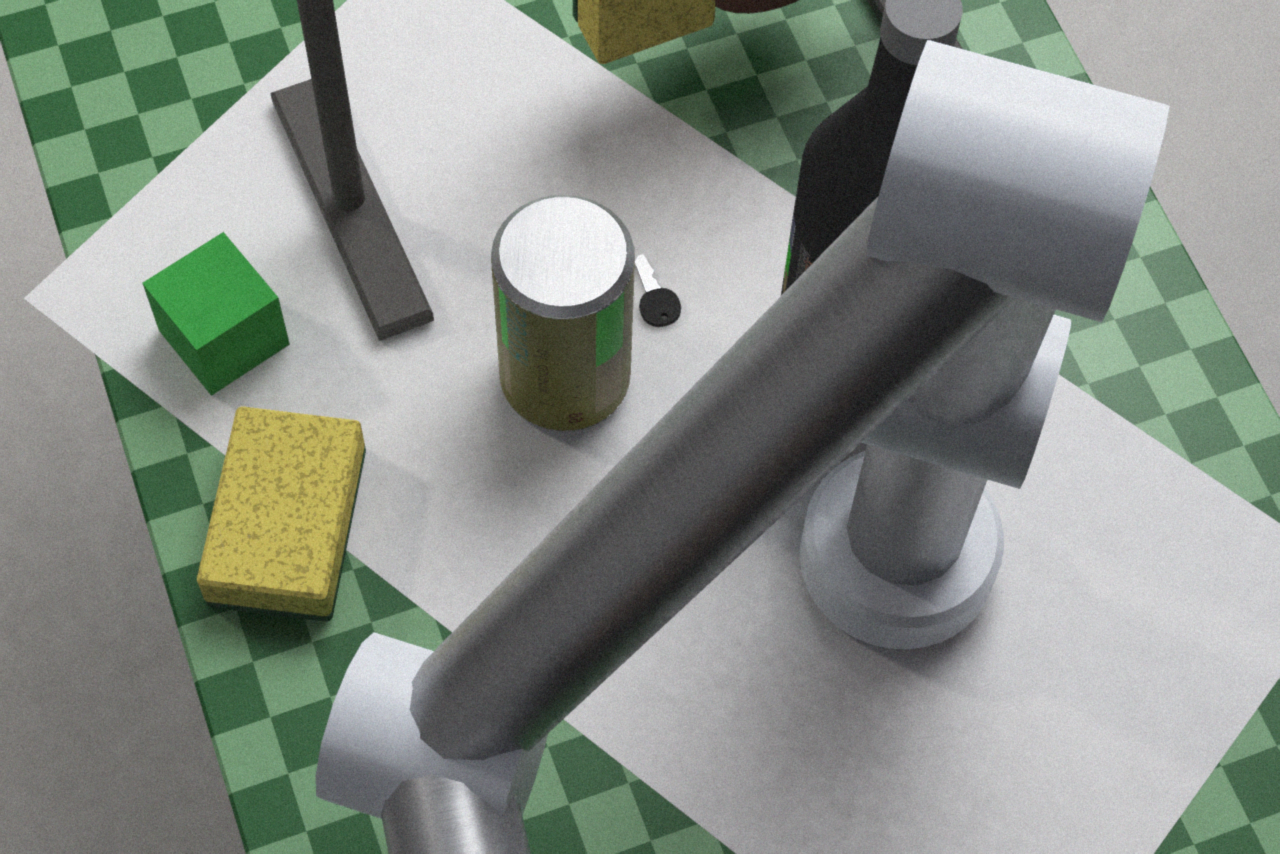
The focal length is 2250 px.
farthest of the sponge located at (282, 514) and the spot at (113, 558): spot at (113, 558)
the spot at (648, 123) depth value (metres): 1.207
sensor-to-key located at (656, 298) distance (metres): 1.154
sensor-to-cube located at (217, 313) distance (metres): 1.093
